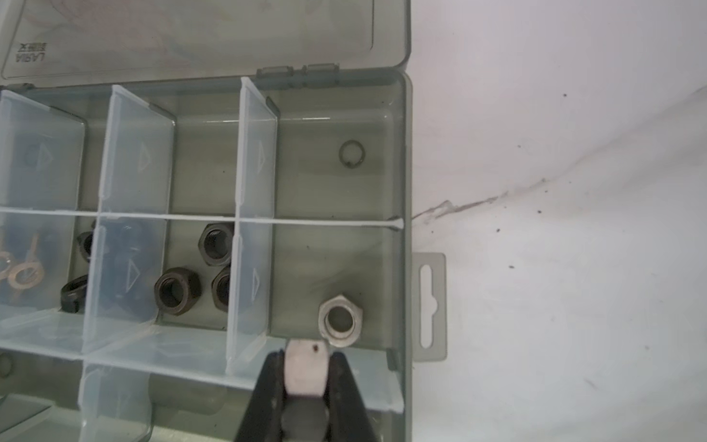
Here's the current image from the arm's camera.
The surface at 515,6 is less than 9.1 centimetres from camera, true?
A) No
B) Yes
A
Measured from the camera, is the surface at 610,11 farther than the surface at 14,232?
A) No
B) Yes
B
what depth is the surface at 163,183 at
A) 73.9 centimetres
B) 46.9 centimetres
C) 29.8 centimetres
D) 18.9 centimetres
D
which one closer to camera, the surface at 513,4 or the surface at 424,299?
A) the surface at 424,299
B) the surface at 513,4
A
